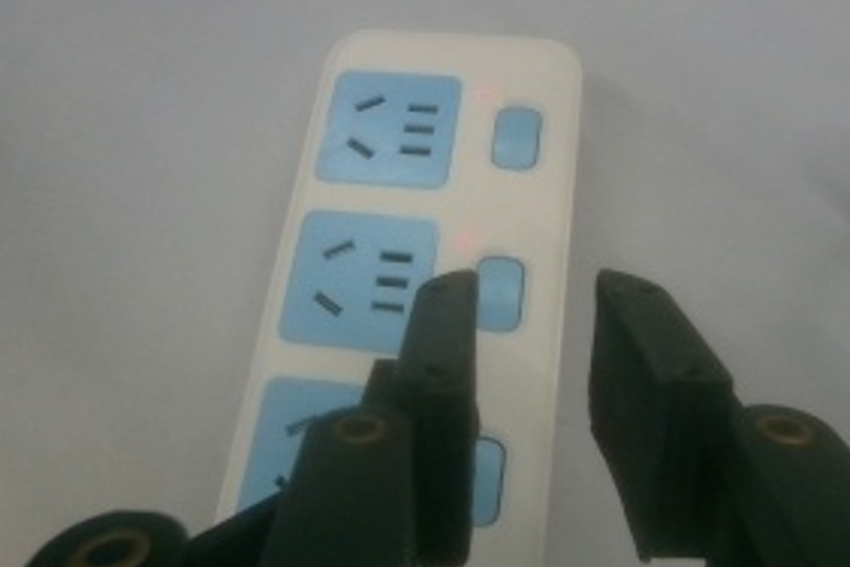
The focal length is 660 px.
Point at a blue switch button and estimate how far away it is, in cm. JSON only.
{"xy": [498, 269], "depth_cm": 15.6}
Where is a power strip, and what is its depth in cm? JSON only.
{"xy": [432, 194], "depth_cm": 16.4}
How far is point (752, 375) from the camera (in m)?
0.173
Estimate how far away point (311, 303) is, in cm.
15.6
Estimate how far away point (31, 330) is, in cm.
19.0
